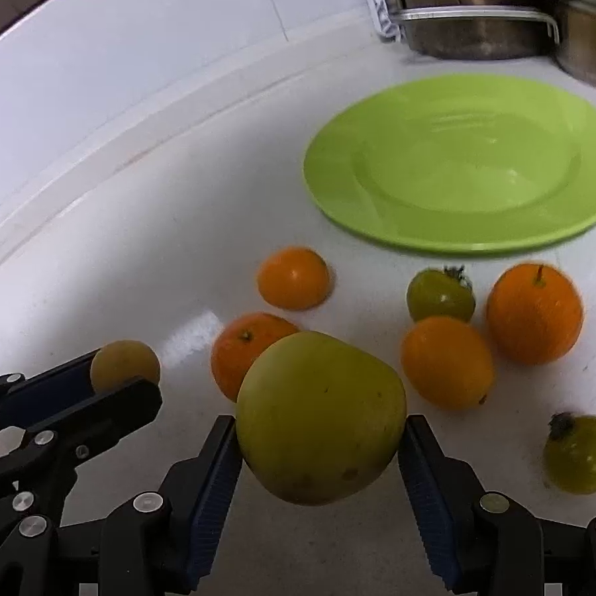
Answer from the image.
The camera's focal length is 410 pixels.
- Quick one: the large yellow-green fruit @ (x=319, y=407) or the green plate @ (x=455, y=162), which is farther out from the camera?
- The green plate
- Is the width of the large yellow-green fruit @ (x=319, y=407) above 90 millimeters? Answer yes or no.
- No
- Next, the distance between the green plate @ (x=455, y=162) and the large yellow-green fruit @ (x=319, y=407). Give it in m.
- 0.208 meters
